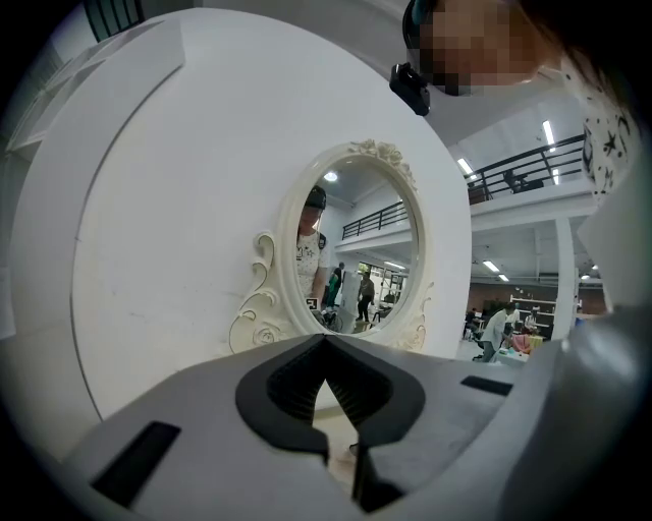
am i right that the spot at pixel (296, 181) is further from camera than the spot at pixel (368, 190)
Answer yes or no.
No
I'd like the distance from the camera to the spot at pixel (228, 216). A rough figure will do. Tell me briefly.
The depth is 13 inches.
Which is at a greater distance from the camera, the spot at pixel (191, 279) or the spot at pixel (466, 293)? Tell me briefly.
The spot at pixel (466, 293).
